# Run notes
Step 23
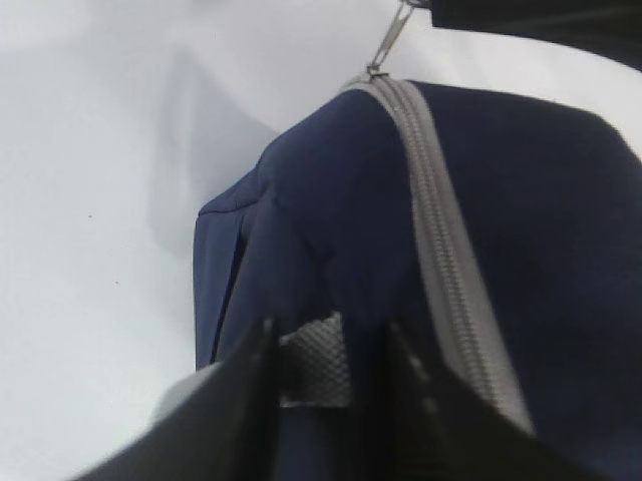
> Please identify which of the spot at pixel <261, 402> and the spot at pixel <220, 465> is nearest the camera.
the spot at pixel <220, 465>
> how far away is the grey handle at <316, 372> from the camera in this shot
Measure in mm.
100 millimeters
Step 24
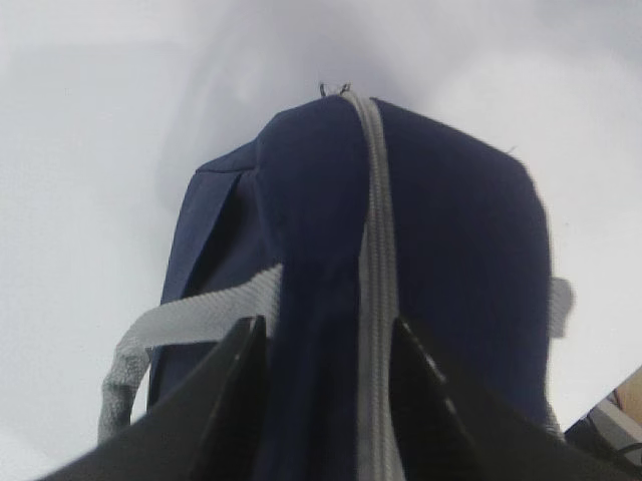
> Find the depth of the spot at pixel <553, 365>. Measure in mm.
358 millimeters
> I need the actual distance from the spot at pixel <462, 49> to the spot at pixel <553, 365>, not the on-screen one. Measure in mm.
237 millimeters
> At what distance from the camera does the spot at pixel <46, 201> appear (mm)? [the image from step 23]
269 millimeters
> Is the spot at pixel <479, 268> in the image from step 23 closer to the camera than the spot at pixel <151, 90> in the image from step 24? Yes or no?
yes
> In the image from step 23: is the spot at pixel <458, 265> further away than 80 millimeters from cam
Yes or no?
yes
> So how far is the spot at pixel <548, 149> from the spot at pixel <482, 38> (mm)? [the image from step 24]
94 millimeters
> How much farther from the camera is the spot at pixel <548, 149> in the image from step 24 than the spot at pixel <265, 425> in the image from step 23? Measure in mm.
272 millimeters
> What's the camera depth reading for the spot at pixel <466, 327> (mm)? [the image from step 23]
104 millimeters
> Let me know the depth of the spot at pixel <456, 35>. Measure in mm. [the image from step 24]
355 millimeters
